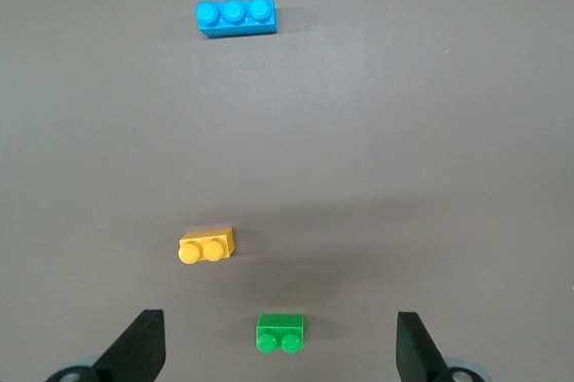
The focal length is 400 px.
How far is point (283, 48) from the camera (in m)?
0.520
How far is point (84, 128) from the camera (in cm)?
53.1
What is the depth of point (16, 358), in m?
0.570
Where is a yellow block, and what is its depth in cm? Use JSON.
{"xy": [206, 244], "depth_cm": 49.9}
